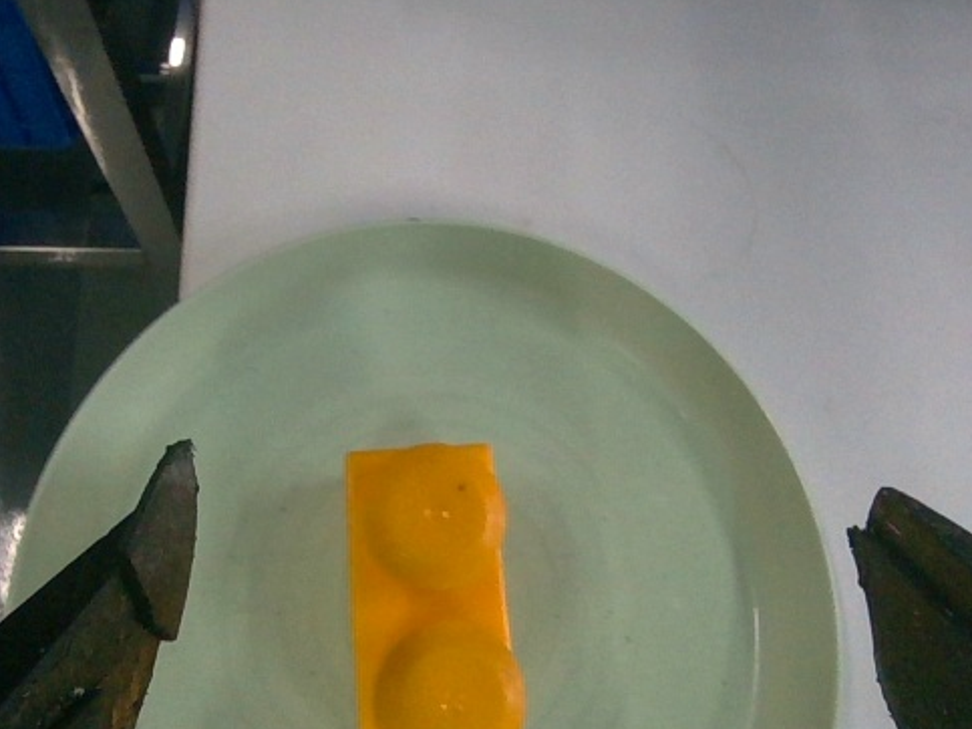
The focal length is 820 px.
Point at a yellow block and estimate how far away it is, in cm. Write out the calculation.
Pixel: (437, 671)
Opposite edges: (352, 620), (505, 611)
Apparent span = √((505 - 352)² + (620 - 611)²) = 153 px
True span ≈ 2.8 cm
Distance from the camera = focal length × true span / apparent span = 820 × 2.8 / 153 = 15.0 cm
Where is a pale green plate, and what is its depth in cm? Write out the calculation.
Pixel: (669, 591)
Opposite edges: (31, 518), (812, 518)
Apparent span = 812 - 31 = 781 px
True span ≈ 17.8 cm
Distance from the camera = focal length × true span / apparent span = 820 × 17.8 / 781 = 18.7 cm
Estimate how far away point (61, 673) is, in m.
0.074
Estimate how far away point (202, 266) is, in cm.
21.5
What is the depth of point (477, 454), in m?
0.163
